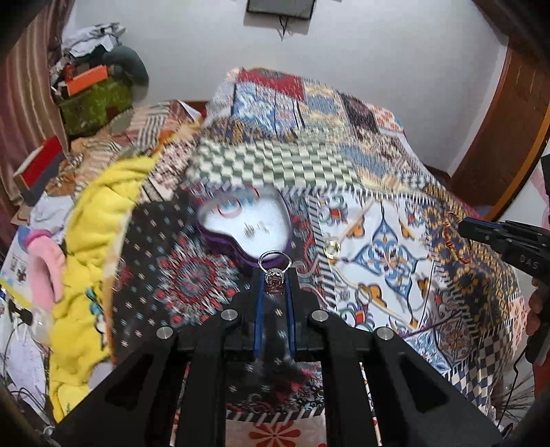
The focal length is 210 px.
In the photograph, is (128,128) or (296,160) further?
(128,128)

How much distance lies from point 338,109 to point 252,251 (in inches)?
26.13

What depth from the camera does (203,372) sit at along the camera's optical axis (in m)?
0.049

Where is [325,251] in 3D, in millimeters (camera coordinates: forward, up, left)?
(235, -34, -57)

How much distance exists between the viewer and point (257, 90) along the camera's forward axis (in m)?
0.552

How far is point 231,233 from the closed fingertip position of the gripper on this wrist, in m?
0.086

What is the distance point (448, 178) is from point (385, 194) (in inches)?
91.40

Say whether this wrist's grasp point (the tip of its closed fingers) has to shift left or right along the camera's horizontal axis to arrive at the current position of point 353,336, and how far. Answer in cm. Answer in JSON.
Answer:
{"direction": "right", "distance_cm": 2.9}

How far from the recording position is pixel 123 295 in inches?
7.31

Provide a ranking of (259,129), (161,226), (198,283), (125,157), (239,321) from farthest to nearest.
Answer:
(125,157), (259,129), (161,226), (198,283), (239,321)

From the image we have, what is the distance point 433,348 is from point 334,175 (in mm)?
272

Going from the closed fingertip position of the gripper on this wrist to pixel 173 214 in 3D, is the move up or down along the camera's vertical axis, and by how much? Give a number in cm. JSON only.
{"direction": "up", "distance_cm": 4.3}

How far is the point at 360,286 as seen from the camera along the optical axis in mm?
209

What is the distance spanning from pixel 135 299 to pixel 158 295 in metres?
0.032

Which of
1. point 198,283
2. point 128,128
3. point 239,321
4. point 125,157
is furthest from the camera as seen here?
point 128,128

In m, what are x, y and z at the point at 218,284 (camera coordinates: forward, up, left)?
(0.190, -0.060, 0.054)

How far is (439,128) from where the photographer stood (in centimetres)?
140.2

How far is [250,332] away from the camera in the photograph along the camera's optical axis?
0.073 m

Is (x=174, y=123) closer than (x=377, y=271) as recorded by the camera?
No

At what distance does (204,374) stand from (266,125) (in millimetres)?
555

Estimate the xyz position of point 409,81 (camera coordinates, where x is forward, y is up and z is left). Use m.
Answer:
(1.125, 1.093, -1.041)

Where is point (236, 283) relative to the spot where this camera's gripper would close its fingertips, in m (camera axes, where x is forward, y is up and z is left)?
(0.062, -0.024, 0.037)

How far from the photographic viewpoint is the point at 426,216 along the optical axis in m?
0.292

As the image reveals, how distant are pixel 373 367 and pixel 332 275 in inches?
6.25

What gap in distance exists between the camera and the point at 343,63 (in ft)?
3.632

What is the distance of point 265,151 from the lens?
327 mm

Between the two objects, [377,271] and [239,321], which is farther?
[377,271]
